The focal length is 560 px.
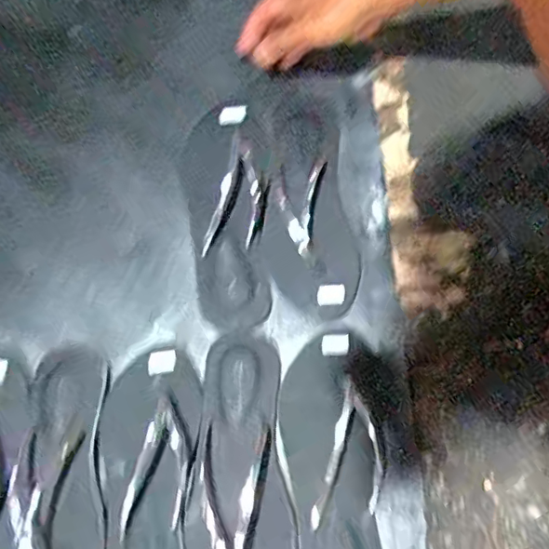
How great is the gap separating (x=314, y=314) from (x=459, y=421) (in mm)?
175

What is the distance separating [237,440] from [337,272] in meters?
0.19

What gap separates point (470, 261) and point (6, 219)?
46.2 centimetres

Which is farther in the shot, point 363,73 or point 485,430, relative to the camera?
point 363,73

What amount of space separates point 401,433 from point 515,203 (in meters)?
0.26

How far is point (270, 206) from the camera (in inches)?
22.04

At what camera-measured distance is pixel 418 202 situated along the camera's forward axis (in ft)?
1.92

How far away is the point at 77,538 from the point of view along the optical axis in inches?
19.46

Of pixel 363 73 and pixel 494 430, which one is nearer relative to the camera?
pixel 494 430

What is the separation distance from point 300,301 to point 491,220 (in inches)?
8.58

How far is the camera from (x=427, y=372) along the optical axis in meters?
0.55

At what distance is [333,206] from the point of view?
22.72 inches

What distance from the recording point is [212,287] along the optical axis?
1.833 feet

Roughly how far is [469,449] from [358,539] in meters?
0.13

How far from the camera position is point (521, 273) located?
57.1 centimetres

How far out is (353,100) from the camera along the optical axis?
0.61m

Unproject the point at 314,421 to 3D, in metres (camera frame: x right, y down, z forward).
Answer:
(0.038, 0.140, 0.529)

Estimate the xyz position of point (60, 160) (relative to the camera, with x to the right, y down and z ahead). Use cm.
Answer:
(-20.1, -10.7, 52.3)

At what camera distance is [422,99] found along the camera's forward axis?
1.970 ft

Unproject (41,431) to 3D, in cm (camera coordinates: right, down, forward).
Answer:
(-22.4, 15.1, 53.5)
